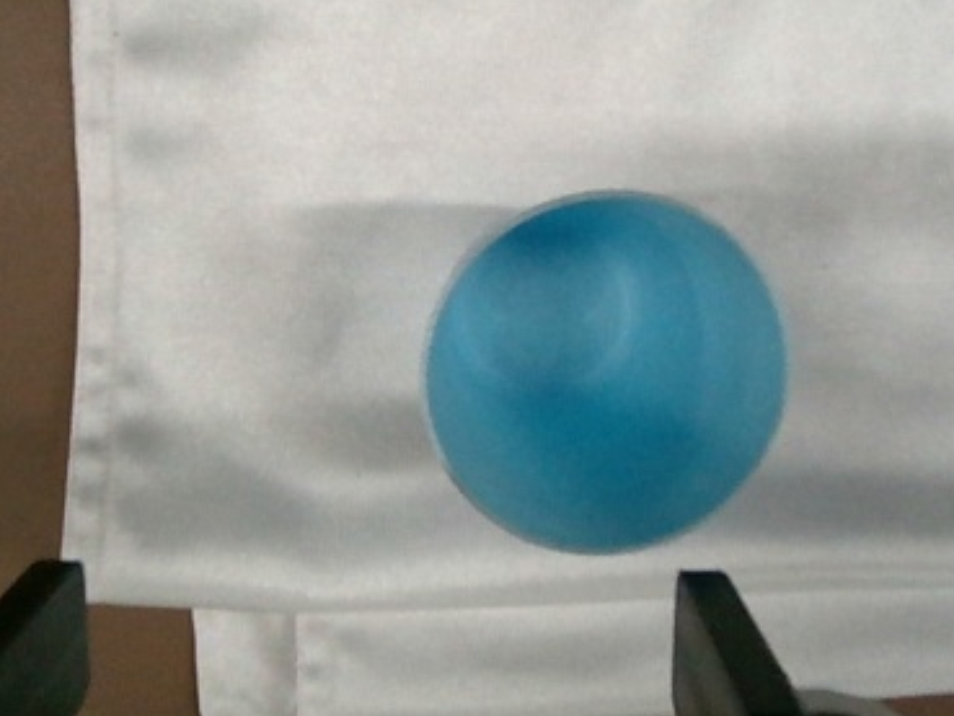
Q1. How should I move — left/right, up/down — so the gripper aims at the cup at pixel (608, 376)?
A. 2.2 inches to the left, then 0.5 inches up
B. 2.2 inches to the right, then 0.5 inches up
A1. B

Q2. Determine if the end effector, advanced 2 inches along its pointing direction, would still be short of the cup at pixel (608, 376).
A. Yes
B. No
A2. A

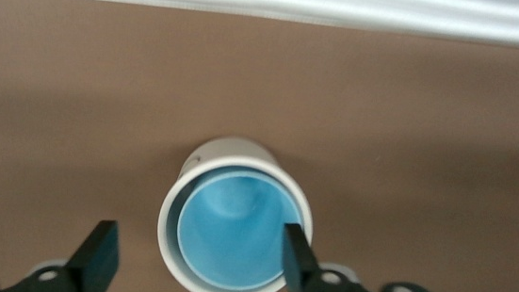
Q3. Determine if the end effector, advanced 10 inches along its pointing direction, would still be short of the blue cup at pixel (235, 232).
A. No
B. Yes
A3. A

